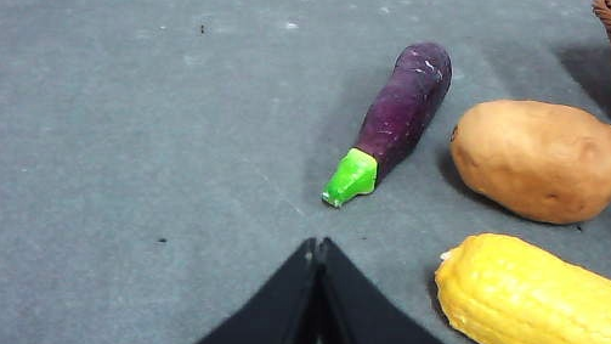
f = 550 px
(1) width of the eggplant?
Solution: 0.036 m
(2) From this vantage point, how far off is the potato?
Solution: 0.271 m
